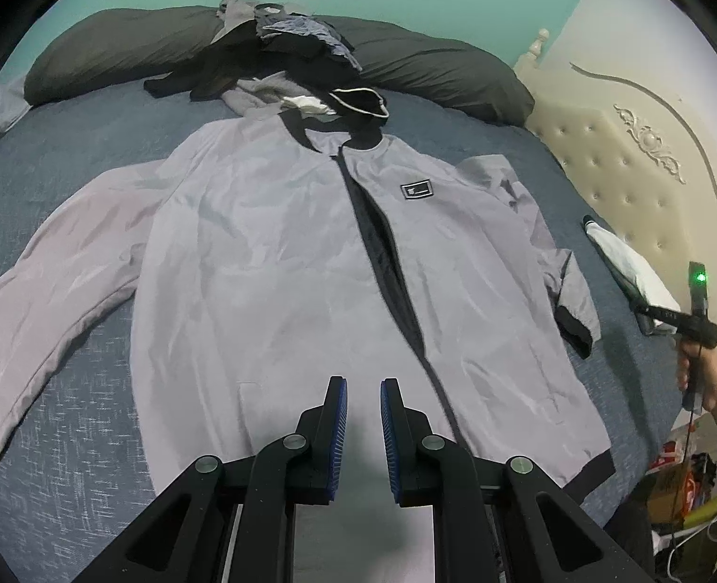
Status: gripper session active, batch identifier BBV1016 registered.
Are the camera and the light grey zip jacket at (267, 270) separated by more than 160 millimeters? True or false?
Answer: true
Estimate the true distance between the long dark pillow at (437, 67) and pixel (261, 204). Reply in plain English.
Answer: approx 845 millimeters
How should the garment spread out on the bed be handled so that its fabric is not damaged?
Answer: Grip the thin fabric gently and avoid snagging the zip.
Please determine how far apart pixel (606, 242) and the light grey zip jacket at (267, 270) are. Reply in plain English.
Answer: Looks like 833 millimeters.
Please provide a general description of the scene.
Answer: A pale garment is spread out across a bed with a dark blue-grey cover, with a pile of clothes and dark pillows beyond it. Black gripper jaws reach in from the bottom edge, and a hand at the right edge holds a black device with a green light.
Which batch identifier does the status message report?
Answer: The reported batch identifier is BBV1016.
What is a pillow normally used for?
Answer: Supporting the head during sleep.
